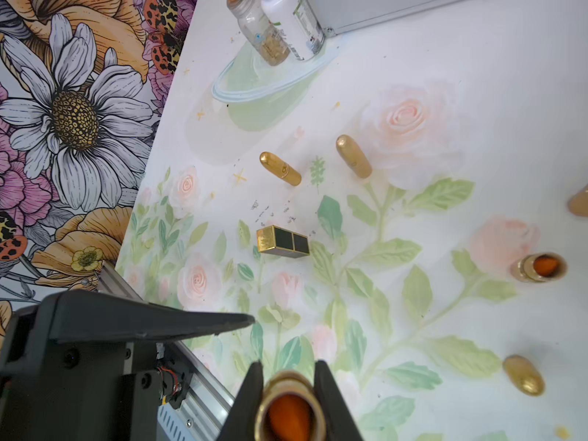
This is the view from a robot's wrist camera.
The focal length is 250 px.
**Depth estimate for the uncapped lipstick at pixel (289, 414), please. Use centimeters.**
6.4 centimeters

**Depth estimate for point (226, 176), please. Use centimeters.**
42.4 centimeters

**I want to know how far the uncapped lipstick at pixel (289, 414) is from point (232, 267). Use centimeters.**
32.7 centimeters

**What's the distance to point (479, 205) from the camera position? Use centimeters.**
23.1 centimeters

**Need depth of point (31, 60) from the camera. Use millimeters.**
437 millimeters

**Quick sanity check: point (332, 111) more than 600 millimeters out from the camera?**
no

